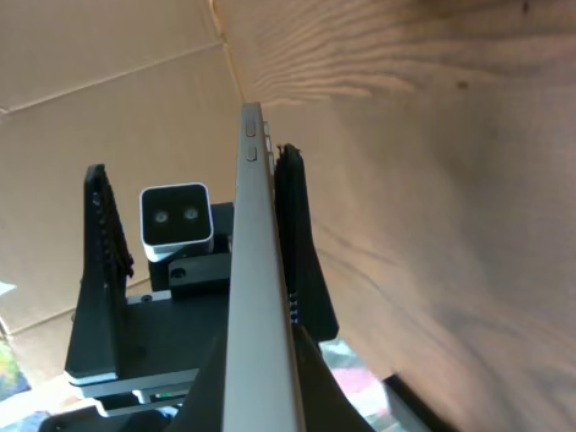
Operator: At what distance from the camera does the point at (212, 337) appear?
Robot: 16 centimetres
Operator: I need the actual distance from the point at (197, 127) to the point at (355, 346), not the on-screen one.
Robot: 50 centimetres
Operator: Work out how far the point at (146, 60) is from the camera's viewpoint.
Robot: 71 centimetres
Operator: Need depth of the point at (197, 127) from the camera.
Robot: 76 centimetres
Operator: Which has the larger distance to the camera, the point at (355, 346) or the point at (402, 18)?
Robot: the point at (355, 346)
